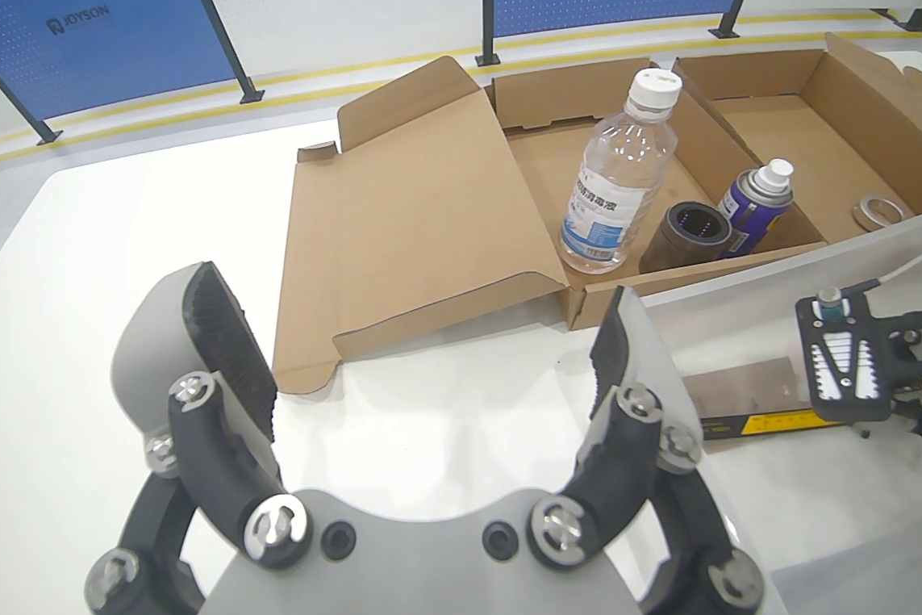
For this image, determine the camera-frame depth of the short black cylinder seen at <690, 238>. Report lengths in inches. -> I'd say 11.9 inches.
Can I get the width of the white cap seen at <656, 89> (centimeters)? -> Something like 3.1 centimeters.
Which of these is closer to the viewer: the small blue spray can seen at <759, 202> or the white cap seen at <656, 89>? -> Going with the white cap.
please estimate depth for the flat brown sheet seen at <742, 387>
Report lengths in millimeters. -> That's 295 millimeters.
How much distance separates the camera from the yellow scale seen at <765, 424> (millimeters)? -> Depth: 272 millimeters.
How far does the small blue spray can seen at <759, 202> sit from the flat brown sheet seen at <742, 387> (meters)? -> 0.147 meters
